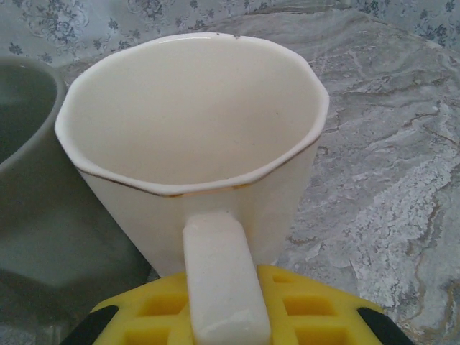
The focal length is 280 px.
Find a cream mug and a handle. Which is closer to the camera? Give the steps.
Cream mug: at (190, 131), depth ≈ 13.3 cm
Handle: at (228, 314), depth ≈ 5.3 cm
Depths: 5.3 < 13.3
Closer to the camera: handle
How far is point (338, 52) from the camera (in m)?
0.321
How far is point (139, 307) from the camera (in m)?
0.063
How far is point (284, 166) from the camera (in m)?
0.070
